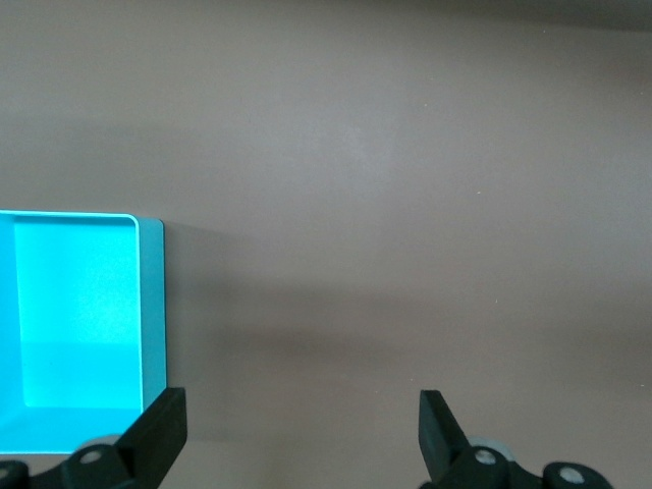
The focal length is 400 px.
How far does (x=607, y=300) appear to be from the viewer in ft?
2.031

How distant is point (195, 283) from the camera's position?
0.606 metres

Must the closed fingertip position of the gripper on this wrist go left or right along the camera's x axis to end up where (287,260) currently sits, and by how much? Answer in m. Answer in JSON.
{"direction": "left", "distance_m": 0.053}

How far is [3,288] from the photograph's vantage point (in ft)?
1.872

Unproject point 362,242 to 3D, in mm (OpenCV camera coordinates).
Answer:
(50, -9, 604)

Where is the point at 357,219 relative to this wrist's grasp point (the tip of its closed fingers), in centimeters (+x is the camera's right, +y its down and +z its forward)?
(5.3, -10.7, 43.6)

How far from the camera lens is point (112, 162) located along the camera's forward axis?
1.922 feet

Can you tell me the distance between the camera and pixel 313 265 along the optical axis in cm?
60.6

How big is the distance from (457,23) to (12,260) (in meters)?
0.748

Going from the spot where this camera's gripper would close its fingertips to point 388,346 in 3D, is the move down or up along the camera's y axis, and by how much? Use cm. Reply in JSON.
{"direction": "down", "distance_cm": 9.2}

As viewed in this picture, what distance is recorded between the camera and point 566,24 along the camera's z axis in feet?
1.890

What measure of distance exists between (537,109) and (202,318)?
60.0 cm

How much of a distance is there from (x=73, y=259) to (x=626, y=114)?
0.865 meters

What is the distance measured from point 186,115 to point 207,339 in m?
0.341

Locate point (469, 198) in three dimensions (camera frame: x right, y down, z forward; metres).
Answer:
(0.213, -0.077, 0.600)

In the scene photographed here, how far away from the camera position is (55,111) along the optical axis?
0.577 metres

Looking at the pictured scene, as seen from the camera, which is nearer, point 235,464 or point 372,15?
point 372,15

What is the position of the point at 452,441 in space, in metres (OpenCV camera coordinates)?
(0.036, 0.056, 0.114)

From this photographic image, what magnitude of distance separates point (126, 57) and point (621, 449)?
0.990 meters

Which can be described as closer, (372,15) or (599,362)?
(372,15)

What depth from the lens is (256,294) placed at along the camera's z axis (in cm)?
60.9

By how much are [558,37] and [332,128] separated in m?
0.360

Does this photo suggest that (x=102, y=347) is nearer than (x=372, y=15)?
No

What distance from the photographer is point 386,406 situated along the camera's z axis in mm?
631

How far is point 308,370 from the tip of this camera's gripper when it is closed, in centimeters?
47.7
